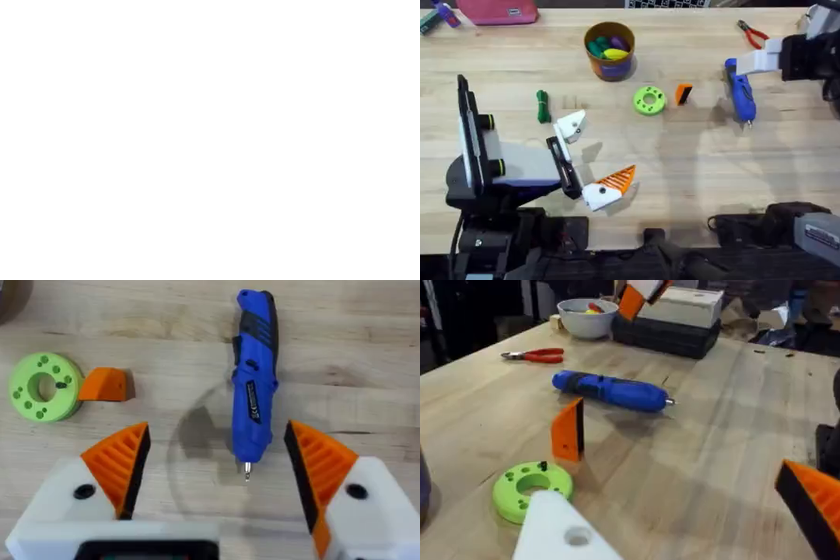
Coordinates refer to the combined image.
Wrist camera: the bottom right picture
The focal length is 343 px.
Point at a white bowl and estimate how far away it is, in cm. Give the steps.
Location: (586, 318)
Endpoints: (560, 319), (612, 319)
Apparent size = 612 - 560 = 52 px
True size ≈ 12.3 cm
Depth = focal length * true size / apparent size = 343 * 12.3 / 52 = 81.1 cm
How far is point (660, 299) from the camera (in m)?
0.781
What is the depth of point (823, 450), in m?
0.474
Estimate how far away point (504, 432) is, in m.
0.509
